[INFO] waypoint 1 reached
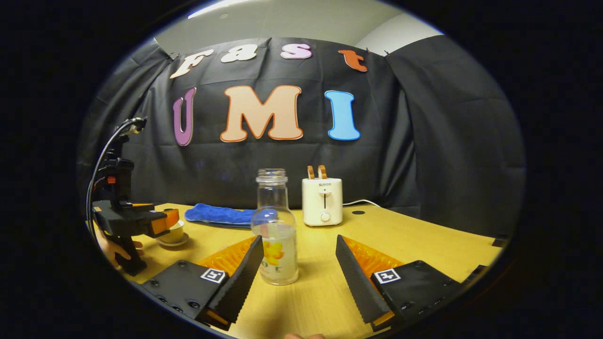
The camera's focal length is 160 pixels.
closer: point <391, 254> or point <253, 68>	point <391, 254>
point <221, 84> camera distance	62.4 cm
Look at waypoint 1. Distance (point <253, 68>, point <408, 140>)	102.0 cm
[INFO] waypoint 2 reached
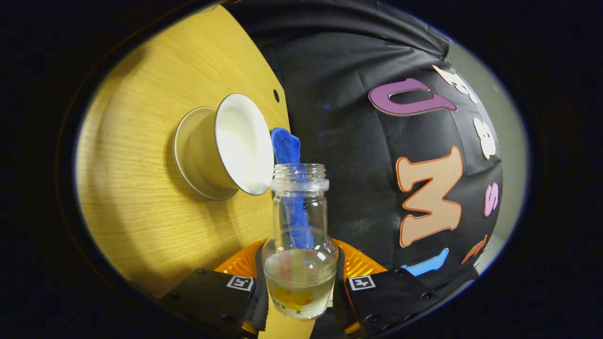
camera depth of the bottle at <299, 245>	8.7 cm
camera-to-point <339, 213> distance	51.2 cm
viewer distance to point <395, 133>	46.6 cm
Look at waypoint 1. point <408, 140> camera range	67.5 cm
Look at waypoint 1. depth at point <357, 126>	72.5 cm
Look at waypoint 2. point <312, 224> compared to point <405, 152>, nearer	point <312, 224>
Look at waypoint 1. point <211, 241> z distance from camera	32.3 cm
